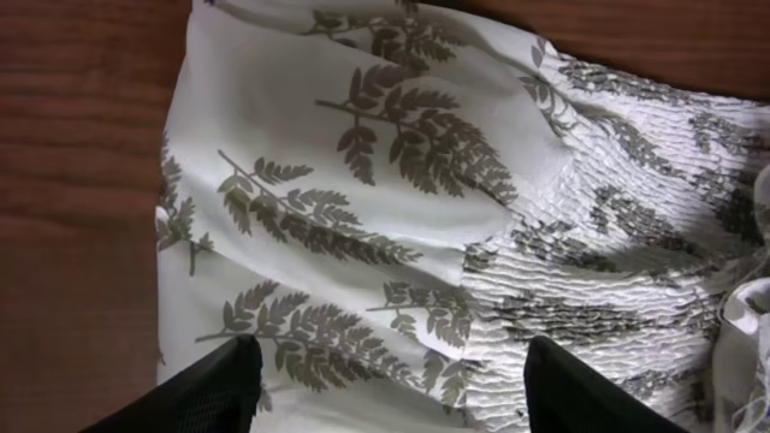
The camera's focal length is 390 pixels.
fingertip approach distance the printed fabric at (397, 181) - 7.7 centimeters
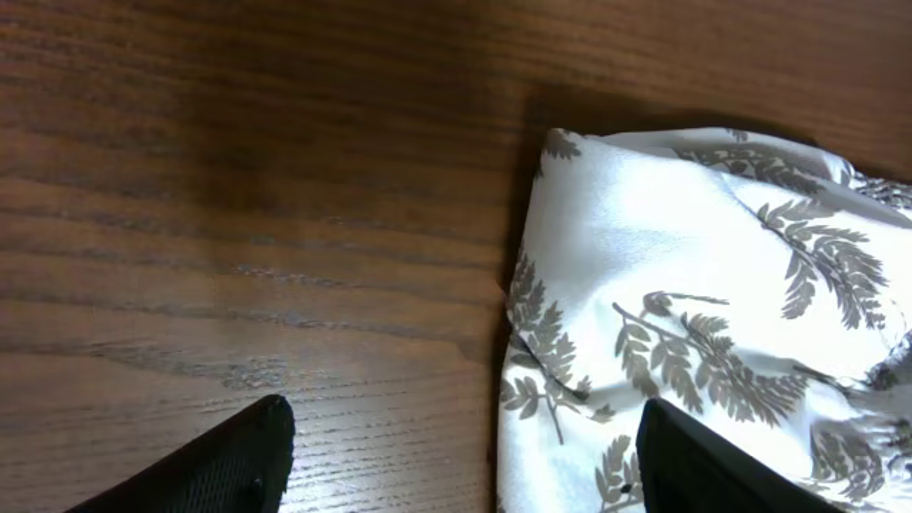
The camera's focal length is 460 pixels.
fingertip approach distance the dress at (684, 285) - 6.2 centimeters
